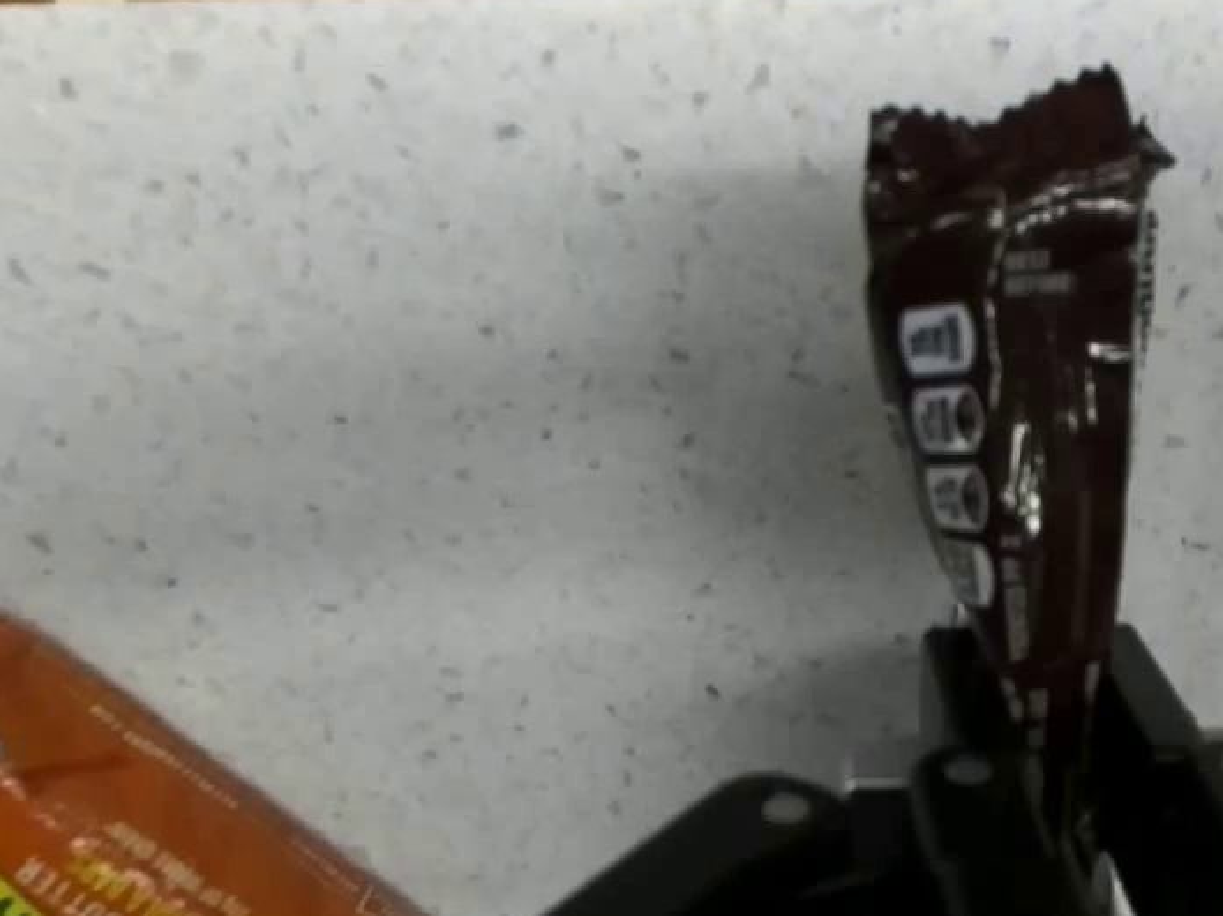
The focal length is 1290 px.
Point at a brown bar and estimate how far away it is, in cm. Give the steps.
Position in the image: (1013, 376)
Endpoints: (889, 403), (1130, 433)
Span in pixels = √((1130 - 889)² + (433 - 403)²) = 243 px
True span ≈ 2.6 cm
Depth = focal length × true span / span in pixels = 1290 × 2.6 / 243 = 13.8 cm
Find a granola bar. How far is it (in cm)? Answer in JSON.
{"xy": [115, 853], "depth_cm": 18.7}
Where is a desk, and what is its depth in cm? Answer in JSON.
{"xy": [366, 307], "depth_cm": 18.1}
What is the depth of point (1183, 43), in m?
0.167
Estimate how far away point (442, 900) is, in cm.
21.8
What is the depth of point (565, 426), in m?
0.187
